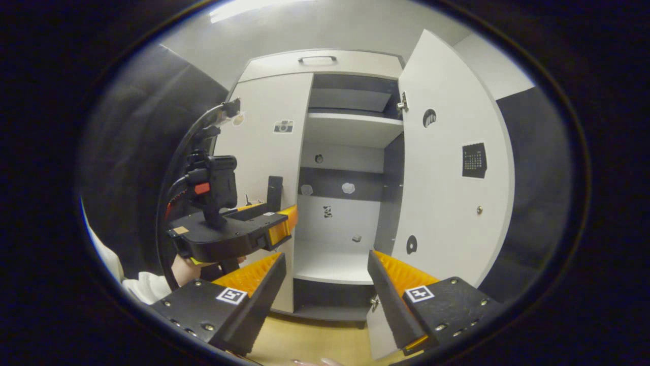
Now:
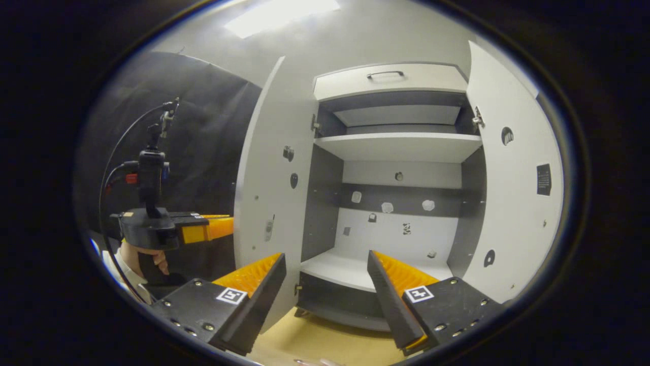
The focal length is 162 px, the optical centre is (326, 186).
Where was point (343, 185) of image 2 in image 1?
hidden
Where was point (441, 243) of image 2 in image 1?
[364, 227]
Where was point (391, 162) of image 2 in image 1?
[312, 144]
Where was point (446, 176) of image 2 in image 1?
[367, 160]
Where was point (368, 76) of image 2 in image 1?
[300, 59]
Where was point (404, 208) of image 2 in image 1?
[324, 191]
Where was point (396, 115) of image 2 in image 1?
[322, 98]
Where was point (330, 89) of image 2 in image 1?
[260, 70]
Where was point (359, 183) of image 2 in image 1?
hidden
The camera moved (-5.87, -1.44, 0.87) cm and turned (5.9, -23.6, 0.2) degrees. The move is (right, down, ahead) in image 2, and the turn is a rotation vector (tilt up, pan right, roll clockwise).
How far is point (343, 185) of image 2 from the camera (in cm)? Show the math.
In image 1: hidden, so can't triangulate
Depth ≈ 75.1 cm
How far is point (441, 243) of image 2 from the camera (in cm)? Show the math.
In image 1: (364, 227)
Lens distortion: too large to triangulate
Depth ≈ 48.3 cm
